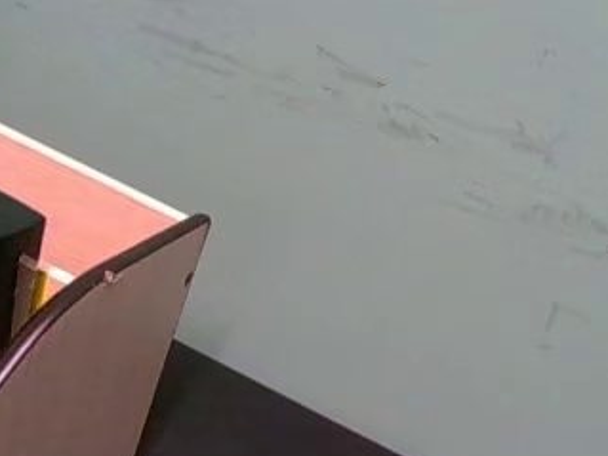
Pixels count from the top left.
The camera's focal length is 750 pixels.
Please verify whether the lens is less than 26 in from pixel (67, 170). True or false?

true

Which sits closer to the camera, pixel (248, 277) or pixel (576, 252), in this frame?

pixel (576, 252)

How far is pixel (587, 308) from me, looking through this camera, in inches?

15.0

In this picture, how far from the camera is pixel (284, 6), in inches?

15.5

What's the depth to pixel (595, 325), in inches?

15.1

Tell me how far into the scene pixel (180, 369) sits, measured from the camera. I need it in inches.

16.5

